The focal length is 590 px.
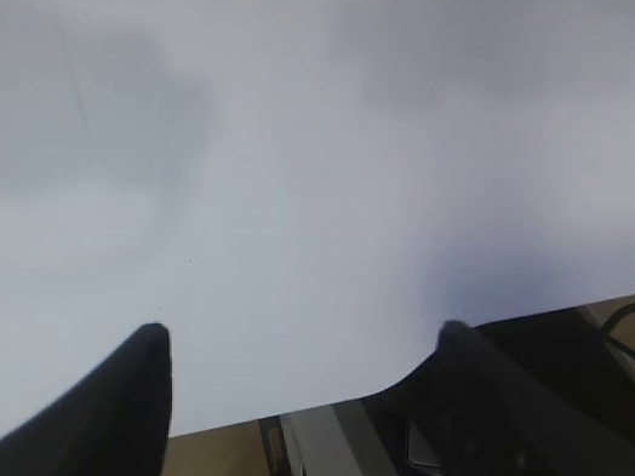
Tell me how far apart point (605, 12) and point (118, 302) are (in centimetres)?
25.3

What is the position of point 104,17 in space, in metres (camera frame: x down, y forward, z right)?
(-0.089, 0.235, -0.086)

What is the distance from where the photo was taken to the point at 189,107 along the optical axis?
24.8 cm

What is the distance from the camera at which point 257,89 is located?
25.1 centimetres

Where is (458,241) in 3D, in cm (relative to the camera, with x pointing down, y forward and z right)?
(0.2, 28.3, 6.6)

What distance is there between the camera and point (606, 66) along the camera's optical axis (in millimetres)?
278

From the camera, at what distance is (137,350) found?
0.104 metres

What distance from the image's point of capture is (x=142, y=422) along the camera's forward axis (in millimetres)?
102

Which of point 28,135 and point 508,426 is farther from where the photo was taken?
point 28,135

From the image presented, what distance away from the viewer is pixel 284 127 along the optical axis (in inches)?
10.12

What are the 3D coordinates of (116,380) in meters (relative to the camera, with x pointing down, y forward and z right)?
(0.022, 0.093, -0.031)

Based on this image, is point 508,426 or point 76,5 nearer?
point 508,426

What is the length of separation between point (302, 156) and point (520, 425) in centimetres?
19.1

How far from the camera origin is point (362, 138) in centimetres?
26.4

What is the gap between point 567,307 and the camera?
0.301m

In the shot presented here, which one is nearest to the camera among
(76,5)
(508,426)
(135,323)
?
(508,426)

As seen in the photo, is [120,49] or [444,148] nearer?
[120,49]

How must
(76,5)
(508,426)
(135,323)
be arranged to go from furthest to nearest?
(135,323) > (76,5) > (508,426)

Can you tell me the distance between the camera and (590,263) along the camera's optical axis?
298 mm

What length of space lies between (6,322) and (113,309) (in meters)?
0.044

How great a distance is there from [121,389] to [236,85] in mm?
181

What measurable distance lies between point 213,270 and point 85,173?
0.069 meters

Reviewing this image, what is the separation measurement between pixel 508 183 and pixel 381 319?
8.7 cm
